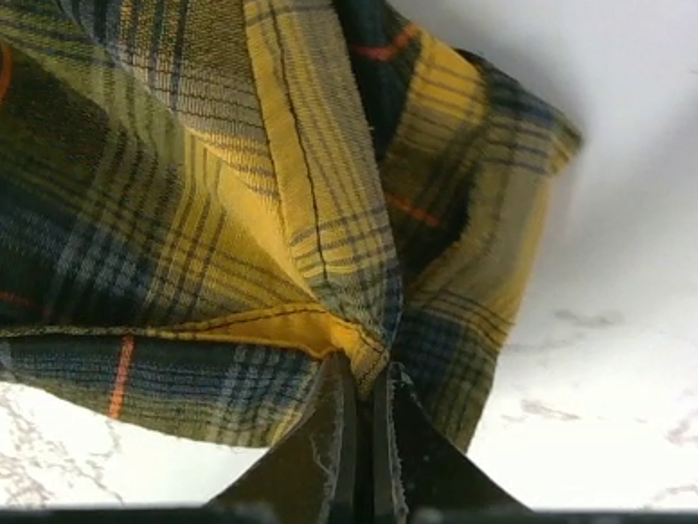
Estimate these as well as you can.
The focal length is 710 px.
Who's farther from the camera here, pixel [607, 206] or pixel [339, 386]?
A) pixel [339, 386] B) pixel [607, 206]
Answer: B
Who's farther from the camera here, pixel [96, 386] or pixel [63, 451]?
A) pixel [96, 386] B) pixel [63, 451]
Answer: B
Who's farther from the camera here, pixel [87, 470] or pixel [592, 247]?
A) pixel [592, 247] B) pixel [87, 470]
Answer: B
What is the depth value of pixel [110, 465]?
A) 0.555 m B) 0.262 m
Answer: B
